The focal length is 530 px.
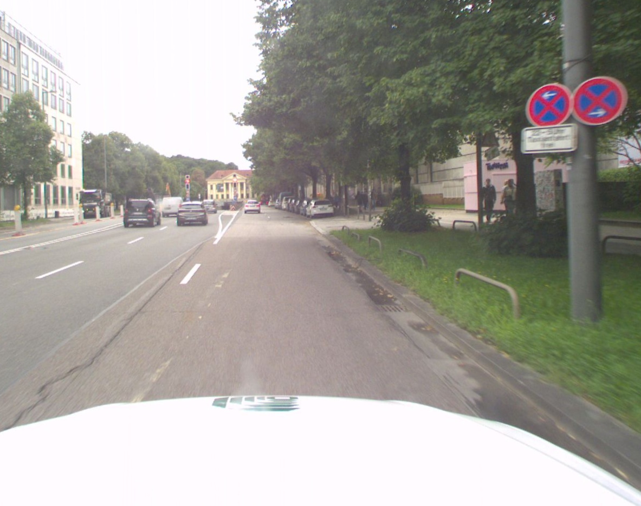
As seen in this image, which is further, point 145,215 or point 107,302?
point 145,215

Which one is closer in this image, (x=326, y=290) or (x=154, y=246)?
(x=326, y=290)

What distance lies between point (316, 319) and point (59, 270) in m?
7.23

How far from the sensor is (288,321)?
6708 mm

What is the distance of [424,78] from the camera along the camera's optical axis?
8823 millimetres

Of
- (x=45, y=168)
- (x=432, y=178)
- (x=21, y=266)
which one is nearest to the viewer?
(x=21, y=266)

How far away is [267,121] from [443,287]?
1229 cm

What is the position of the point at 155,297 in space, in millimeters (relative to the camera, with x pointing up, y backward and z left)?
(-695, -8196, 2680)

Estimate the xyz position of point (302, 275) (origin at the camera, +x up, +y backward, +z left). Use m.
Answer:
(-0.42, -10.69, 0.46)

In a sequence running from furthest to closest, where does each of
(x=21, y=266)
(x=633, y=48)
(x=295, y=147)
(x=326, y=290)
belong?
(x=295, y=147) → (x=21, y=266) → (x=326, y=290) → (x=633, y=48)

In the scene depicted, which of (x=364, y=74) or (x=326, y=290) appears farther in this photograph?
(x=364, y=74)

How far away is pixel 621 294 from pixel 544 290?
0.87 metres

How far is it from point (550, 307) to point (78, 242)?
17438mm

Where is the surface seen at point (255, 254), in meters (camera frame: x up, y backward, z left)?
(-0.02, -14.89, 1.95)

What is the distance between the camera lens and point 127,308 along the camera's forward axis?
7.24m

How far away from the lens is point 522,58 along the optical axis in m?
8.12

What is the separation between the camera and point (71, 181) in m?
71.4

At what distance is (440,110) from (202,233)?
1611 cm

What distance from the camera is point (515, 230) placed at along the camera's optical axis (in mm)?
10913

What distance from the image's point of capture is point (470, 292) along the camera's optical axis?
22.9ft

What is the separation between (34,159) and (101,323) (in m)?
42.8

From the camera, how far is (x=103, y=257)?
13755mm

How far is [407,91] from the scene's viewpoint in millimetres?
8517
